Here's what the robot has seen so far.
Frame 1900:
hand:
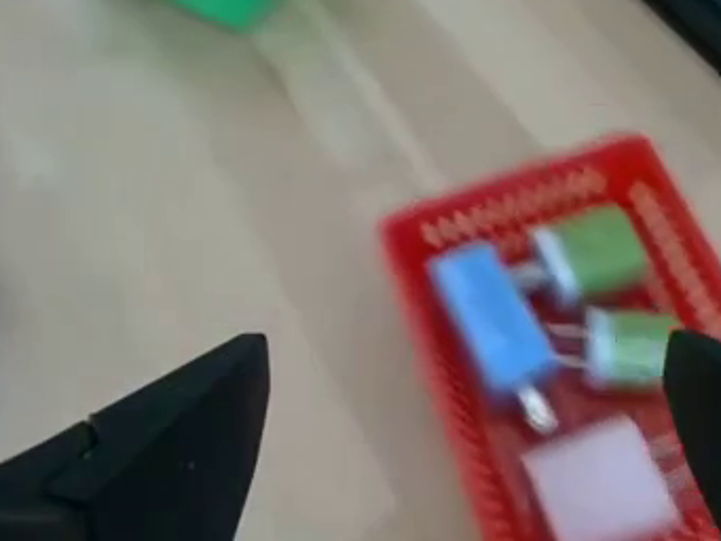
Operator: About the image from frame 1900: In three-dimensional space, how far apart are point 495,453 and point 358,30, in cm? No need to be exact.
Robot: It comes to 24 centimetres.
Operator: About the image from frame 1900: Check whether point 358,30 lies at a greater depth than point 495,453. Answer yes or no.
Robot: Yes.
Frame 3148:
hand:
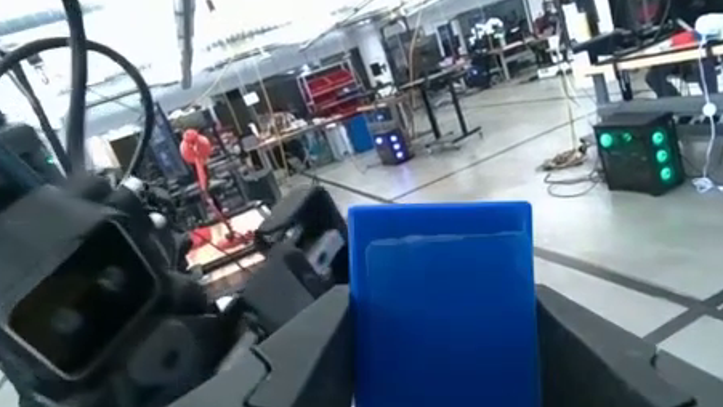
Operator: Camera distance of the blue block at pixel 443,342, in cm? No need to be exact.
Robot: That's 9 centimetres.
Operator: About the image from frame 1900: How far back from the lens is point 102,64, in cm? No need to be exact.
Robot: Point 102,64 sits about 40 centimetres away.
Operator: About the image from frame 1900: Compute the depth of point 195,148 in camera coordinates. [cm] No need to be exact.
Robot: Approximately 36 centimetres.
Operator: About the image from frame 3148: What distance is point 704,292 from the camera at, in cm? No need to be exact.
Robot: Its depth is about 210 centimetres.
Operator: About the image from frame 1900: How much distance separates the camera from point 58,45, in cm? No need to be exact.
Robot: Roughly 41 centimetres from the viewpoint.
